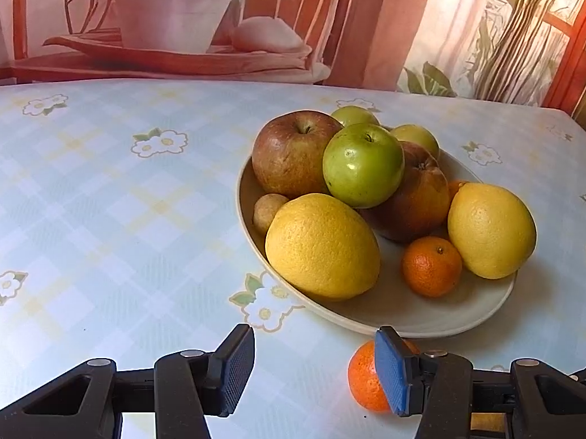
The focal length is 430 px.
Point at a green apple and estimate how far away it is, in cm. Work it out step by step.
Pixel: (363, 159)
Edges: (363, 124), (363, 208)
Apparent size = 208 − 124 = 84 px
Physical size ≈ 4.6 cm
Distance = focal length × physical size ÷ apparent size = 430 × 4.6 ÷ 84 = 23.5 cm
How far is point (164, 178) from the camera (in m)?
0.288
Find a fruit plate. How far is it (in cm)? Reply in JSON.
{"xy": [419, 317], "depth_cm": 24.5}
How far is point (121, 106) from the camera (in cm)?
34.1
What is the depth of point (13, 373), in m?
0.172
